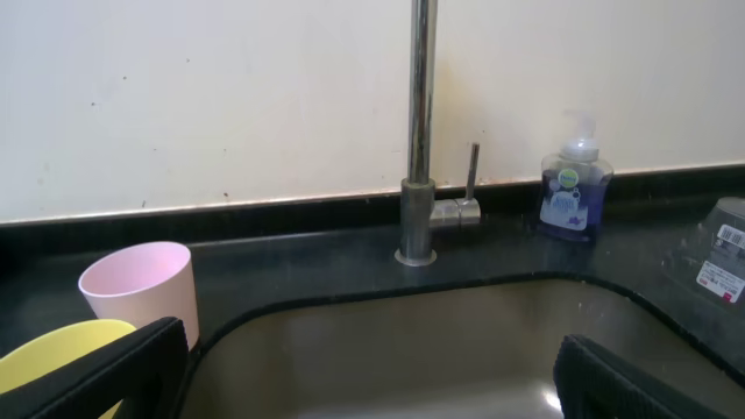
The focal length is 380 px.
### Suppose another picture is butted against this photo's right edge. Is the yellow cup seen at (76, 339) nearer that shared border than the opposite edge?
No.

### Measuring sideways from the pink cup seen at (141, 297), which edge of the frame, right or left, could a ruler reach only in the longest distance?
Right.

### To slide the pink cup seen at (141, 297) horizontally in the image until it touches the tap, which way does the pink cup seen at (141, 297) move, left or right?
Right.

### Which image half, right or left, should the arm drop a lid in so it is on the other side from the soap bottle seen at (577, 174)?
Left.

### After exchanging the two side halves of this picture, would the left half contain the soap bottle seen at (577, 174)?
Yes.

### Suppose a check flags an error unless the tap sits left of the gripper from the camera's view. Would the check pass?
No.

